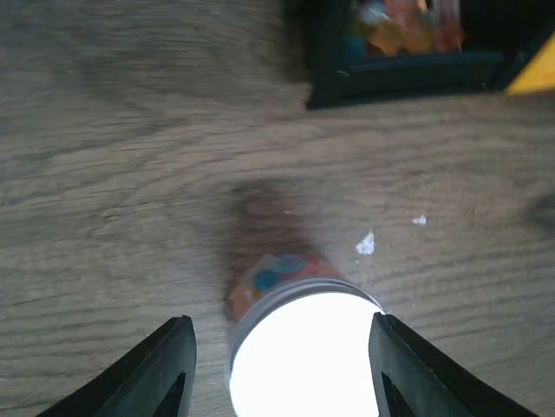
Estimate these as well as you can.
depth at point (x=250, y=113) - 7.6 inches
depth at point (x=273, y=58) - 7.5 inches
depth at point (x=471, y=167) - 9.2 inches
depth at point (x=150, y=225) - 7.5 inches
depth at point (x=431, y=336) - 10.0 inches
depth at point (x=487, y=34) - 7.4 inches
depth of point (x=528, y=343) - 11.0 inches
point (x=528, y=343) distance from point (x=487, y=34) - 9.6 inches
